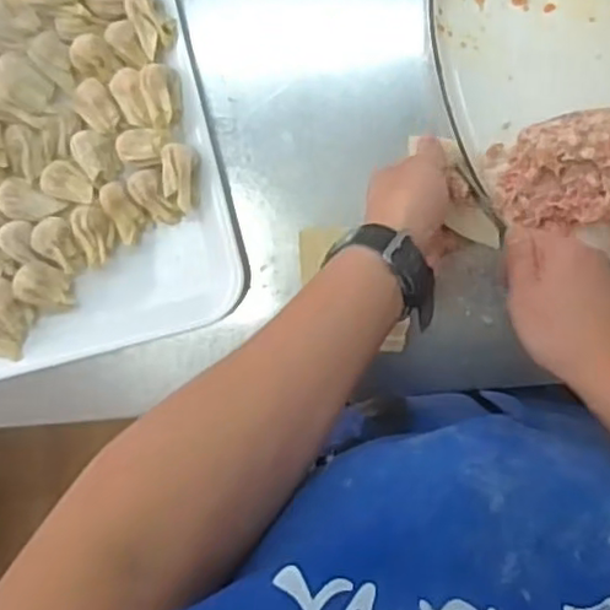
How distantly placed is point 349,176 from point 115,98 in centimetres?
19.1

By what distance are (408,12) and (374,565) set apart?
438 millimetres

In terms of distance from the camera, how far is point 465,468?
341 mm

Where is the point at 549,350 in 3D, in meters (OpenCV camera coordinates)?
(0.148, 0.026, 0.449)

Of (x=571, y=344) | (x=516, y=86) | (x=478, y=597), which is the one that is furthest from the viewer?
(x=516, y=86)

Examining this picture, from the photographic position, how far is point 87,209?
0.599m

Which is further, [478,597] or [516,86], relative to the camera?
[516,86]

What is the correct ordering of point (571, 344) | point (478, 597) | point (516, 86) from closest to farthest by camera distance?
1. point (478, 597)
2. point (571, 344)
3. point (516, 86)

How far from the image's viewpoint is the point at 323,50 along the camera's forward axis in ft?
1.956

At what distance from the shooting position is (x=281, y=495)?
1.313 ft

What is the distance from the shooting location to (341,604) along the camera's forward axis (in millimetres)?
295

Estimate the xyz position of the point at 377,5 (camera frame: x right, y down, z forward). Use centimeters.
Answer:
(5.9, -24.1, 58.8)

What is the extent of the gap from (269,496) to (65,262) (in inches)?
11.97

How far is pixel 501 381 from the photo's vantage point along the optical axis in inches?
23.96

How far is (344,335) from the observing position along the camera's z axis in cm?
42.8

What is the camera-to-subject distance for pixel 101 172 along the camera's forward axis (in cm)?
59.6

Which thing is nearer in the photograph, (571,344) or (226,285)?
(571,344)

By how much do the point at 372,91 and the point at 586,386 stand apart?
0.960 feet

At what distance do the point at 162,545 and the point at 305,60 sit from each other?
393mm

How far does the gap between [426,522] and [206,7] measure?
450 millimetres

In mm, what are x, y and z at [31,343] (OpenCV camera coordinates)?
(-212, 27, 628)

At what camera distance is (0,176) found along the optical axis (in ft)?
1.987
